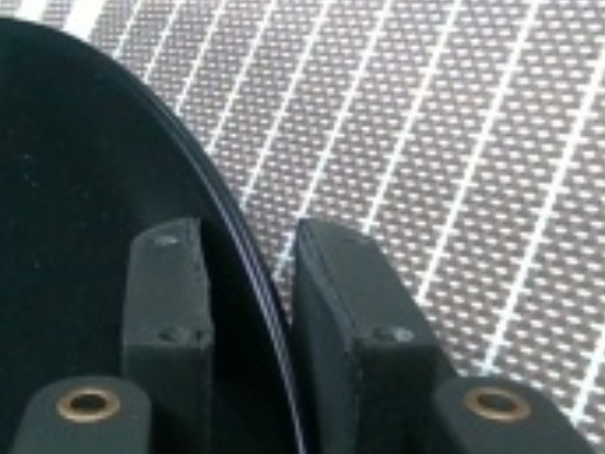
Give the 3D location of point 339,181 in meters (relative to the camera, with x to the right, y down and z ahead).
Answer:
(0.006, -0.008, 0.131)

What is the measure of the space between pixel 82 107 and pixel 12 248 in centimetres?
3.6

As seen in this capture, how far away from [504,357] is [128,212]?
2.55 inches

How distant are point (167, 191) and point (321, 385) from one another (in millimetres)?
51

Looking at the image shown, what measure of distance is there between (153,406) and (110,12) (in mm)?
128

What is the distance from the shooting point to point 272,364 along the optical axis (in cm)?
9.1

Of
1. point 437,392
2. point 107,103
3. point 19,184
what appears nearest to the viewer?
point 437,392

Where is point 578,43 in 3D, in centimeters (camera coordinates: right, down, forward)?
(4.0, -2.7, 12.0)

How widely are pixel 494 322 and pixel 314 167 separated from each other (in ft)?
0.13

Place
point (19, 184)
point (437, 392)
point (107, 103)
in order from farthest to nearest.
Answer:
point (19, 184)
point (107, 103)
point (437, 392)

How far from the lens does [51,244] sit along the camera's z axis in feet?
0.48

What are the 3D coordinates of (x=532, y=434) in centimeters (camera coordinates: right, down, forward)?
(1.9, 1.7, 6.6)

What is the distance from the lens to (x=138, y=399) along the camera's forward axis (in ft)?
0.22

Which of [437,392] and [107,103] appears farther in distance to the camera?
[107,103]

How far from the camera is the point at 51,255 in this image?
14.4cm

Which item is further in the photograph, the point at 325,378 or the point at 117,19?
the point at 117,19

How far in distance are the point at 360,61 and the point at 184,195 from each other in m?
0.04

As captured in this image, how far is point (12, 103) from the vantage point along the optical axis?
0.506 ft

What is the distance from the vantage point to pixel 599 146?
0.11 m

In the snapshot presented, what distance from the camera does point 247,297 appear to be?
0.10 m

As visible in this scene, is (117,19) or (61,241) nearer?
(61,241)

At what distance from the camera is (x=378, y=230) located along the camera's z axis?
124mm

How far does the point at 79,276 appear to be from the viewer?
13.8cm
